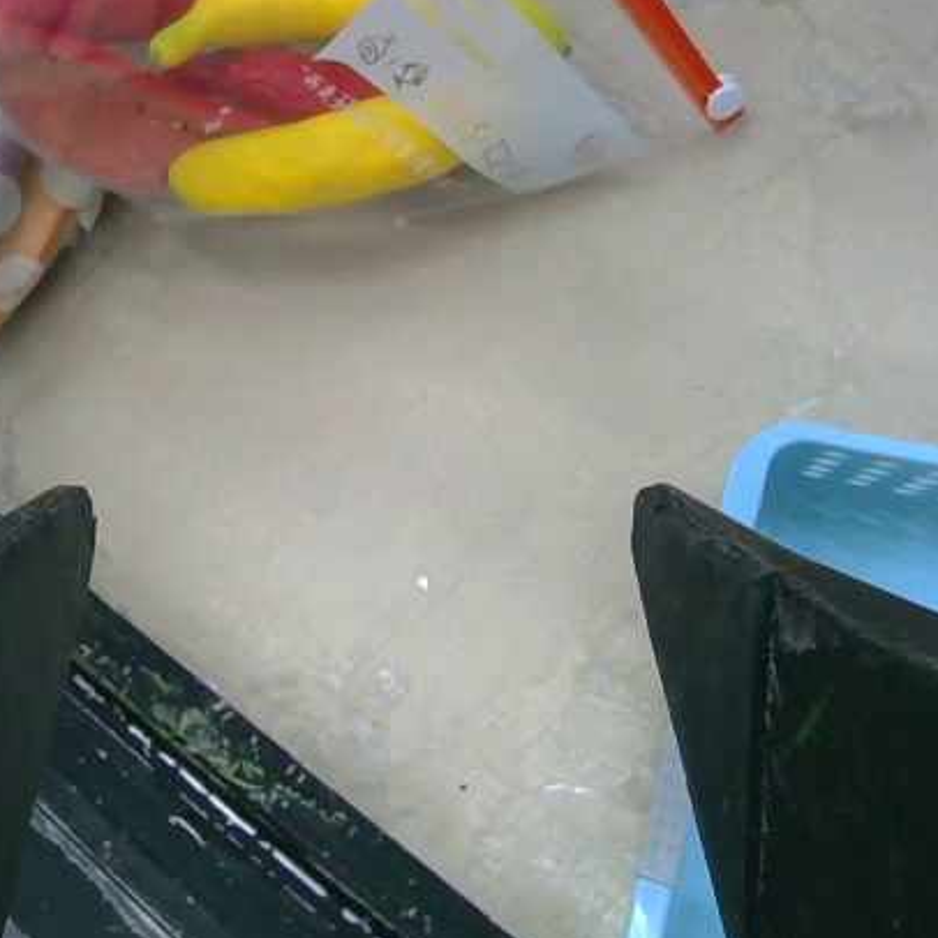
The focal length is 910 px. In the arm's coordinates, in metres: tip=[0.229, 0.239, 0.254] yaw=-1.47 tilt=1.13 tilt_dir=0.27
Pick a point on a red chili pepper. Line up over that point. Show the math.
Red chili pepper: at (278, 84)
Going straight down, the gripper lands at: (572, 559)
Offset right in the image ≈ -0.095 m
Offset up in the image ≈ 0.190 m
Image right, in the arm's axes = (cos(yaw), sin(yaw)) = (cos(-1.47), sin(-1.47)) = (0.101, -0.995)
Image up, in the arm's axes = (-sin(yaw), cos(yaw)) = (0.995, 0.101)
Move = offset right × image right + offset up × image up = -0.095 × (0.101, -0.995) + 0.190 × (0.995, 0.101) = (0.179, 0.114) m
Goal = tip + move = (0.229, 0.239) + (0.179, 0.114) = (0.408, 0.353) m
Length of the move = √(0.179² + 0.114²) = 0.212 m
Lined up to begin with (within 0.02 m)? 0.212 ≥ 0.02, so no
